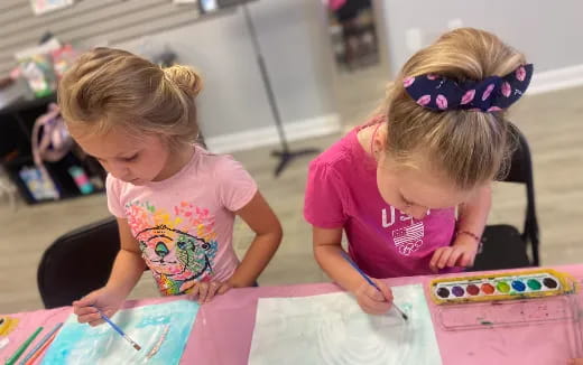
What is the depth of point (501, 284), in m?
0.692
